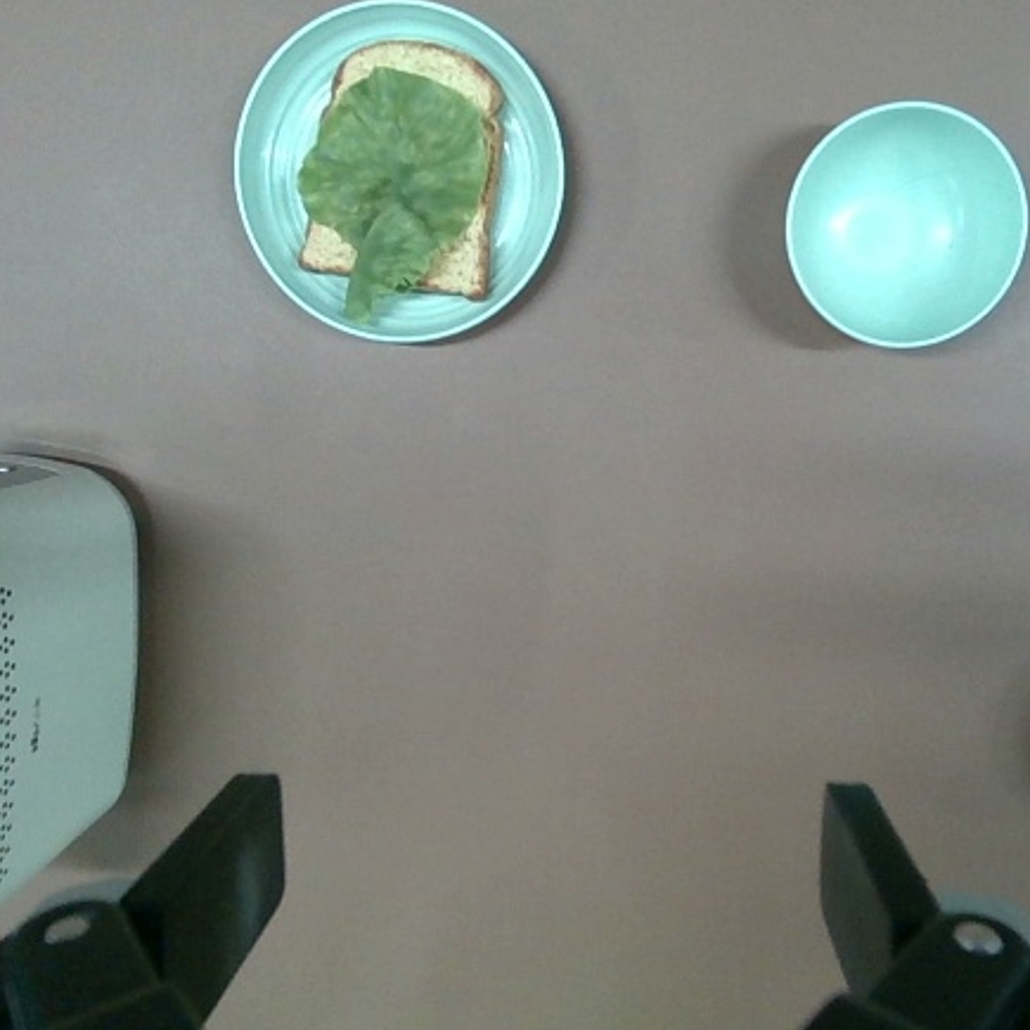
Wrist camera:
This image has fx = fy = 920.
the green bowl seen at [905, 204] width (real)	13 centimeters
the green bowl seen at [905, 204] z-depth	55 centimeters
